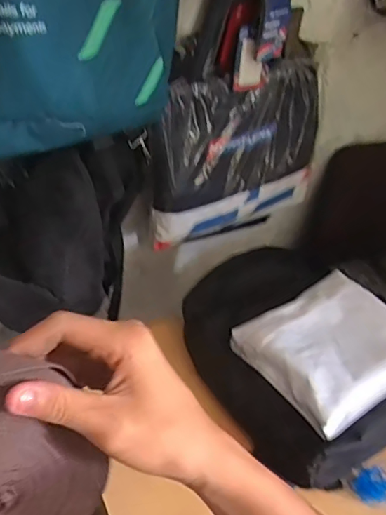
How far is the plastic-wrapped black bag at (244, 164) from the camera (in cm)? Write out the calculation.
Edges: (312, 61), (155, 248)
Actual span: about 46.4 cm
Span in pixels = sqrt((312 - 155)^2 + (248 - 61)^2) = 244 px
Focal length: about 510 px
Distance = focal length * actual span / span in pixels = 510 * 46.4 / 244 = 97.0 cm
